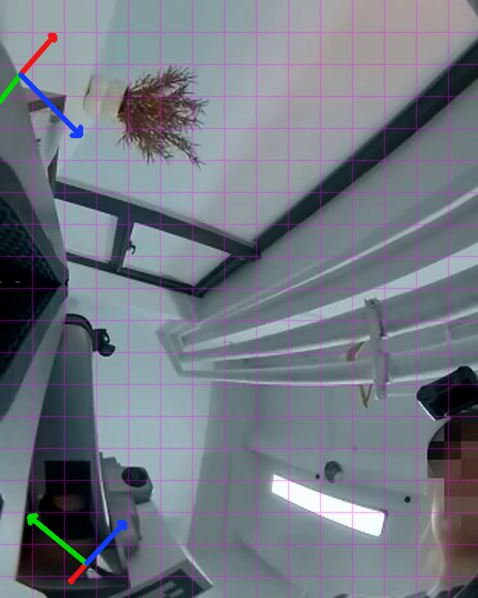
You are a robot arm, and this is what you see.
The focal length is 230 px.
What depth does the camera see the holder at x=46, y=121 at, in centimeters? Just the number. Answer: 11
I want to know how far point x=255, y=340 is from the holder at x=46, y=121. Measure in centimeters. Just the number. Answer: 178
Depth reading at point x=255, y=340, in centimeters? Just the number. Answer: 180
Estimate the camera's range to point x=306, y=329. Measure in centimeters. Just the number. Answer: 140
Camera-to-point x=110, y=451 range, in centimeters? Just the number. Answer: 224
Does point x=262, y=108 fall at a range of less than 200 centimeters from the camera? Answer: yep
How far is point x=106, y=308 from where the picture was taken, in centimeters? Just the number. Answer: 233
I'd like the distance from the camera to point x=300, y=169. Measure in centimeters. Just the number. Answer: 103
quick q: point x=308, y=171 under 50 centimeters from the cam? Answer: nope
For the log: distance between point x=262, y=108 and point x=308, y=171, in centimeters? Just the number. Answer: 39
